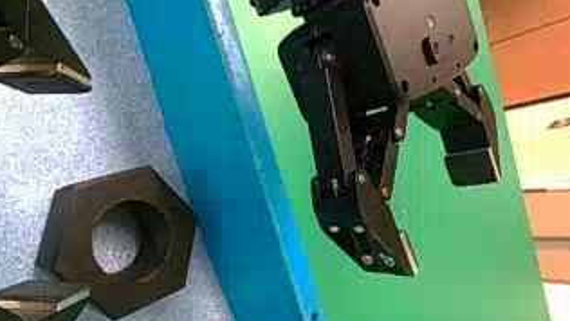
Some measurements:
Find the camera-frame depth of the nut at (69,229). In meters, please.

Roughly 0.234 meters from the viewpoint.

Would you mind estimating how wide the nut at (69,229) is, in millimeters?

102 millimeters or so.

